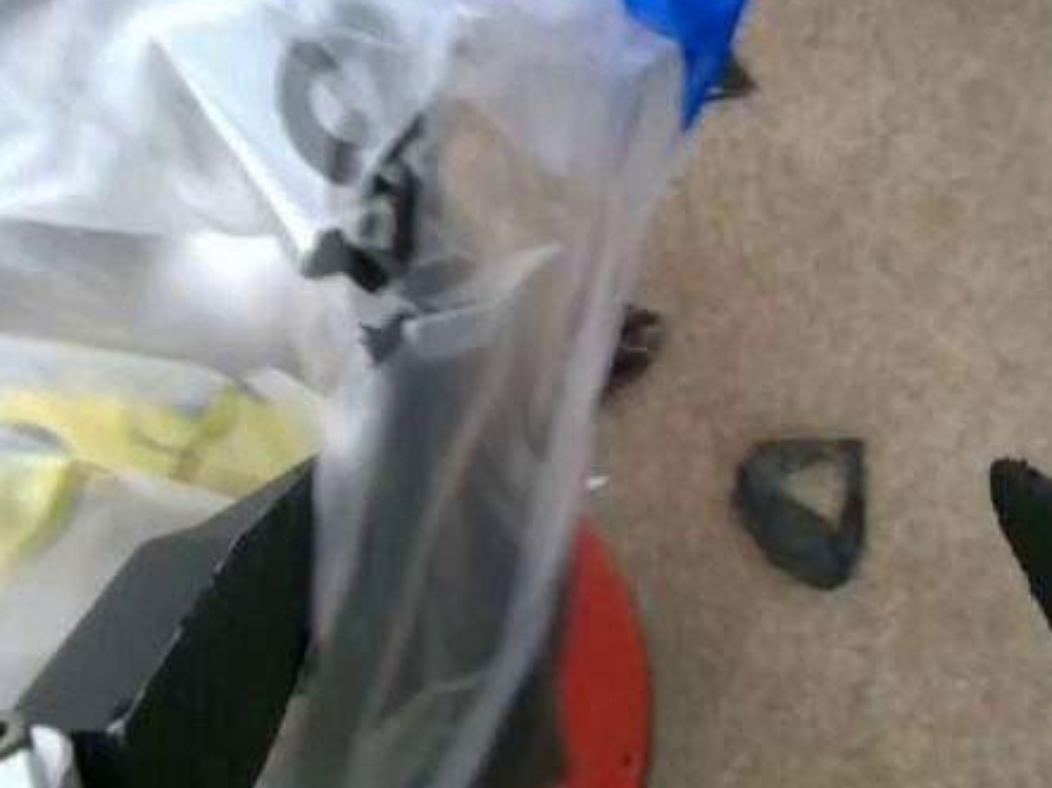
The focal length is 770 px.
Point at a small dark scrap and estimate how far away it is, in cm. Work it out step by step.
Location: (803, 510)
Edge pixels: (741, 513), (865, 513)
Apparent size = 865 - 741 = 124 px
Physical size ≈ 5.7 cm
Depth = focal length · physical size / apparent size = 770 · 5.7 / 124 = 35.4 cm
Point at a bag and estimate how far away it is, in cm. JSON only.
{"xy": [186, 248], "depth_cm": 13.2}
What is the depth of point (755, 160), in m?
0.434
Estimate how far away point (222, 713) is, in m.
0.085
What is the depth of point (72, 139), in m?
0.136
